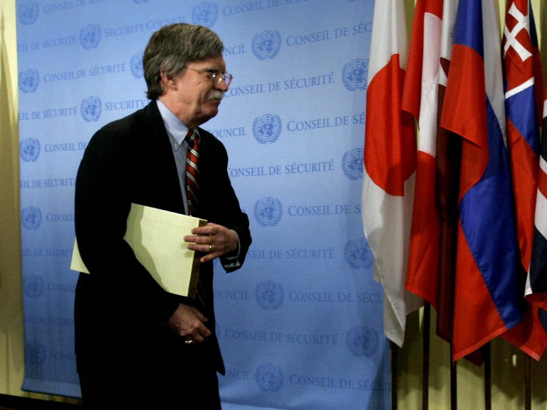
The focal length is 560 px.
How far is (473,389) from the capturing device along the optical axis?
235 centimetres

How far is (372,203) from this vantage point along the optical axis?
2113mm

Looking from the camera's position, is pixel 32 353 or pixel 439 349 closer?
pixel 439 349

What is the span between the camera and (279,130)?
2581mm

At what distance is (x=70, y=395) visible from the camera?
298 cm

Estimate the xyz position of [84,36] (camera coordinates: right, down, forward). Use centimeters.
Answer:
(-104, -93, 304)

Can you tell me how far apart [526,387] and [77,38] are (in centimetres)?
274

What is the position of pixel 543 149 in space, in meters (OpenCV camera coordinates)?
(0.92, -0.19, 1.94)

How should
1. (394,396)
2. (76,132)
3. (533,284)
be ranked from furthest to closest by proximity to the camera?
(76,132), (394,396), (533,284)

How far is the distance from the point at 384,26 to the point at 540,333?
4.13 feet

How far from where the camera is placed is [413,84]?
2.12 metres

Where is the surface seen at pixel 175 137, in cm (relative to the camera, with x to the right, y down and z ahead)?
(-27, -18, 152)

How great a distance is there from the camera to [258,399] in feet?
8.52

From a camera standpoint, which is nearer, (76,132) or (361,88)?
(361,88)

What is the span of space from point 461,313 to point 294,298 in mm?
793

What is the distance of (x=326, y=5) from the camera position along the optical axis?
98.0 inches

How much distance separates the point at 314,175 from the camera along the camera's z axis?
251 cm

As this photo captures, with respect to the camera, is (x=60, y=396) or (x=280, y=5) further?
(x=60, y=396)

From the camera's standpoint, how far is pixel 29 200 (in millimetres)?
3157

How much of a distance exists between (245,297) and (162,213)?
4.54 ft

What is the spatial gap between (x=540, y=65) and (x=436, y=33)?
0.39 m

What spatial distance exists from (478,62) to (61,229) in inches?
89.7

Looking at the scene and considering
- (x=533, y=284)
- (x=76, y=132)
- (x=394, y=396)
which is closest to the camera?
(x=533, y=284)
